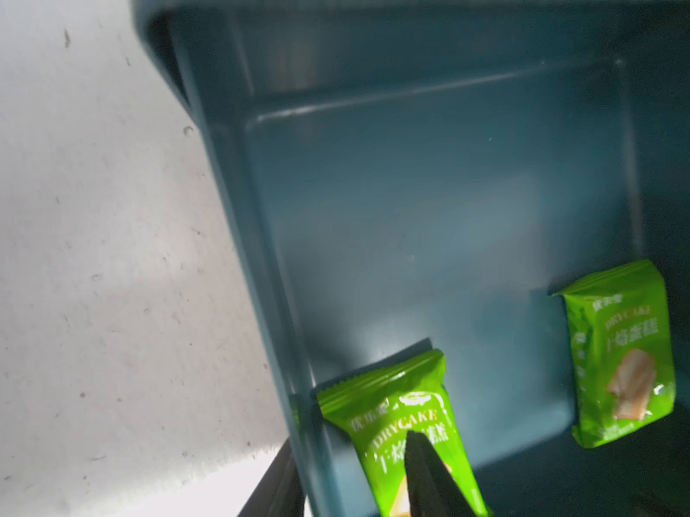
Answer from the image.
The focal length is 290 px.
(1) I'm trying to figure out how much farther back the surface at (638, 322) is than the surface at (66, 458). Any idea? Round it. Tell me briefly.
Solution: That's about 4 centimeters.
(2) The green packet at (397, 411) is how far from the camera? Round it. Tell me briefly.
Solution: 12 centimeters.
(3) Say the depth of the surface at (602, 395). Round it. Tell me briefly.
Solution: About 14 centimeters.
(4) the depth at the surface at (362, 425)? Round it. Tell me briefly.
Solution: 11 centimeters from the camera.
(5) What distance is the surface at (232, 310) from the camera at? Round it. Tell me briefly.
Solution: Depth: 11 centimeters.
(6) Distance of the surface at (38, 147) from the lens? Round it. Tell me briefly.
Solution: Roughly 10 centimeters.
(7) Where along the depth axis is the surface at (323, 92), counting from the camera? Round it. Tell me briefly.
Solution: Close to 11 centimeters.
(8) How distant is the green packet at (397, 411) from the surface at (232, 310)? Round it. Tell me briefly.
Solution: My estimate is 8 centimeters.
